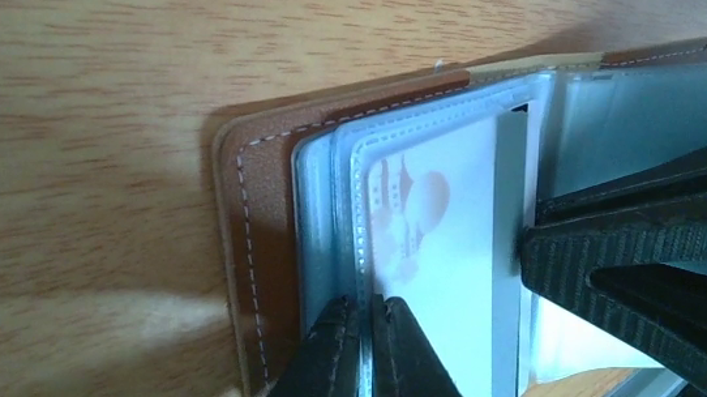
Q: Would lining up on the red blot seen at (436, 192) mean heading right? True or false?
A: true
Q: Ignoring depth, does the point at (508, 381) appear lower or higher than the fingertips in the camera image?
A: lower
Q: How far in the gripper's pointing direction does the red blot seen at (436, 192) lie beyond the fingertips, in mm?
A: 16 mm
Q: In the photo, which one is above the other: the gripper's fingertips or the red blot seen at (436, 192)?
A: the red blot seen at (436, 192)
